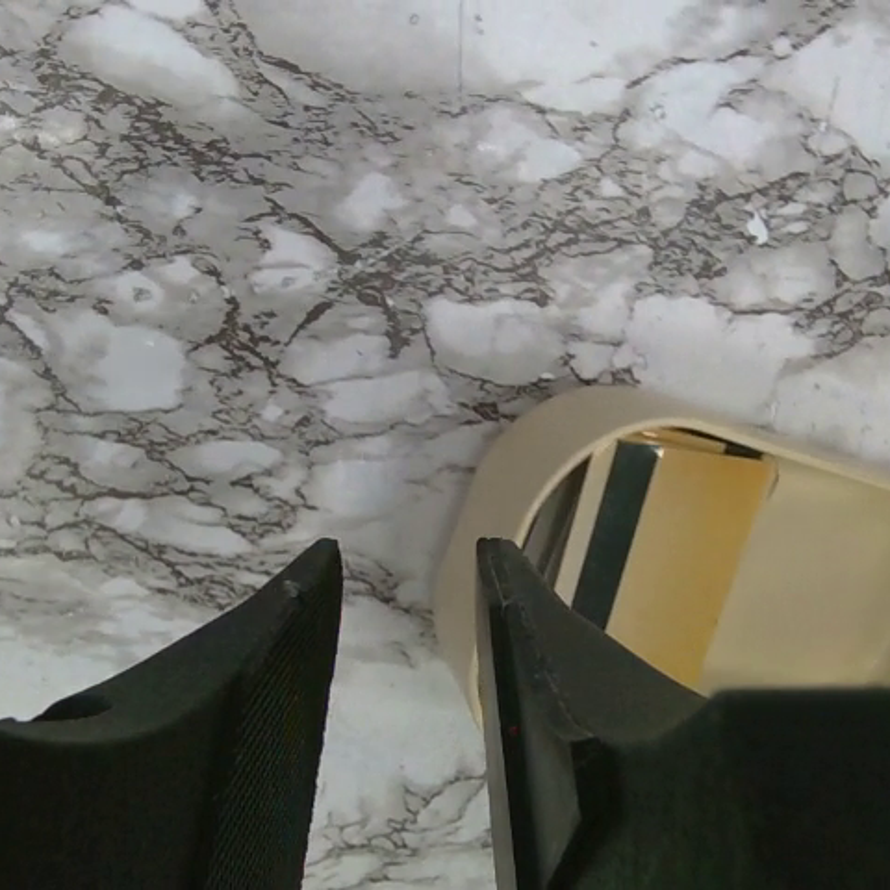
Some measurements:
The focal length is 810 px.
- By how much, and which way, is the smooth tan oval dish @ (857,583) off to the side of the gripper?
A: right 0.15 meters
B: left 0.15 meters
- A: right 0.15 meters
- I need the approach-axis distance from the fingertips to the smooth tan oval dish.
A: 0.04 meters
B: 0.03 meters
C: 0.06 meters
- C: 0.06 meters
